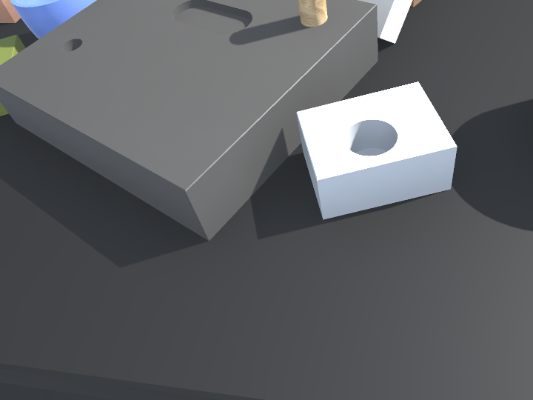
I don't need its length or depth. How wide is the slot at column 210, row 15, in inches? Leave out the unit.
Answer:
1
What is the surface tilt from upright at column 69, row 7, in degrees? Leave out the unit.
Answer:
2
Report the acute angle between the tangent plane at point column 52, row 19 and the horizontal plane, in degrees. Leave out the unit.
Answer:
88
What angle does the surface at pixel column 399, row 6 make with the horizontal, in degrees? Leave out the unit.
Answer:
90
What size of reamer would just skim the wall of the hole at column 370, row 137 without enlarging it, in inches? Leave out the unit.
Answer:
1
